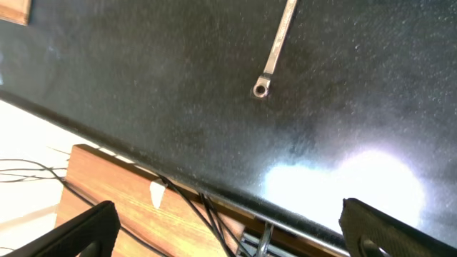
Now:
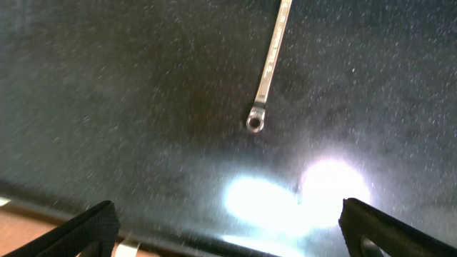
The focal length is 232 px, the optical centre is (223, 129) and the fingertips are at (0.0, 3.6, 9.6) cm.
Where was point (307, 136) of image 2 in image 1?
[307, 105]
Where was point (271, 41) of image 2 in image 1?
[281, 20]
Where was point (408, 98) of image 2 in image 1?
[409, 75]
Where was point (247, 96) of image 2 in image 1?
[258, 68]
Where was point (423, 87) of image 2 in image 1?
[427, 65]
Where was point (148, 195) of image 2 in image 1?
[175, 144]
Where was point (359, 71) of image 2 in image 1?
[362, 48]
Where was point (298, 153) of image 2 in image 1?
[297, 119]
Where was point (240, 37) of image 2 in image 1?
[257, 17]
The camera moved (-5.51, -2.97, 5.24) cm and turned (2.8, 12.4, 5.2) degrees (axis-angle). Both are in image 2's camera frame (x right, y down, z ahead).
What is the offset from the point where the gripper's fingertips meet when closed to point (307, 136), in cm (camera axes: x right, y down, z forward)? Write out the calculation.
Same point in image 1: (307, 105)
Lens distortion: small
Without the rotation = (307, 105) rotated by (-2.8, -12.4, -5.2) degrees = (252, 112)
Parallax in x = 252 - 307 = -55 px
Pixels from centre = 252 - 223 = 29 px
Depth = (focal length · move right - pixels from centre · move ahead) / parallax = (232 · (-5.51) - 29 · 5.24) / (-55) = (-1278.32 - 151.96) / (-55) = -1430.28 / (-55) = 26.0 cm
Right of the camera = (x - centre x) · depth / focal length = (307 - 223) · 26.0 / 232 = 9.4 cm
Down from the camera = (y - centre y) · depth / focal length = (136 - 129) · 26.0 / 232 = 0.8 cm
Offset = (right, down, depth) - fingertips = (9.4, 0.8, 26.0) - (0.0, 3.6, 9.6) = (9.4, -2.8, 16.4) cm
Would the fingertips close on that exact spot? no
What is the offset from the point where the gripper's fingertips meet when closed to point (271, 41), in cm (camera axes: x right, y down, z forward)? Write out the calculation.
Same point in image 1: (281, 20)
Lens distortion: small
Without the rotation = (281, 20) rotated by (-2.8, -12.4, -5.2) degrees = (220, 34)
Parallax in x = 220 - 271 = -51 px
Pixels from centre = 220 - 223 = -3 px
Depth = (focal length · move right - pixels from centre · move ahead) / parallax = (232 · (-5.51) - (-3) · 5.24) / (-51) = (-1278.32 - (-15.72)) / (-51) = -1262.6 / (-51) = 24.8 cm
Right of the camera = (x - centre x) · depth / focal length = (271 - 223) · 24.8 / 232 = 5.1 cm
Down from the camera = (y - centre y) · depth / focal length = (41 - 129) · 24.8 / 232 = -9.4 cm
Offset = (right, down, depth) - fingertips = (5.1, -9.4, 24.8) - (0.0, 3.6, 9.6) = (5.1, -13.0, 15.2) cm
Would the fingertips close on that exact spot? no
